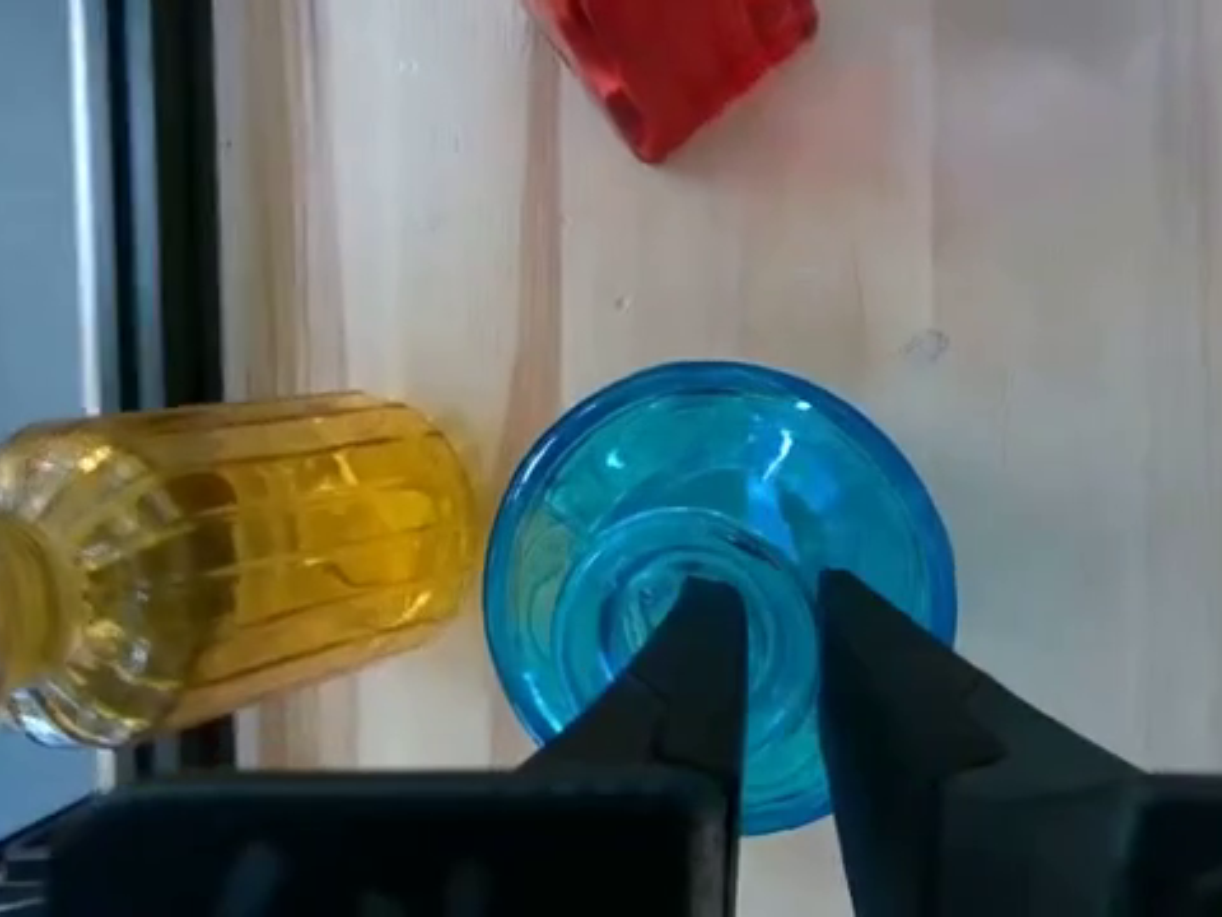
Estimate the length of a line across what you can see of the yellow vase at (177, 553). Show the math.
Real size ≈ 5.4 cm
Edges: (161, 410), (196, 722)
Size in pixels = √((196 − 161)² + (722 − 410)²) = 314 px
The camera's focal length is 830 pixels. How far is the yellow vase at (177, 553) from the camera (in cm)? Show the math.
Distance = focal length × real size / size in pixels = 830 × 5.4 / 314 = 14.3 cm
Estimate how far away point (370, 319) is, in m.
0.203
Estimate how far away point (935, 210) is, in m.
0.181
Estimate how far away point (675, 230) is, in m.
0.190
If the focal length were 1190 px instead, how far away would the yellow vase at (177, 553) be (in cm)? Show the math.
Distance = focal length × real size / size in pixels = 1190 × 5.4 / 314 = 20.5 cm
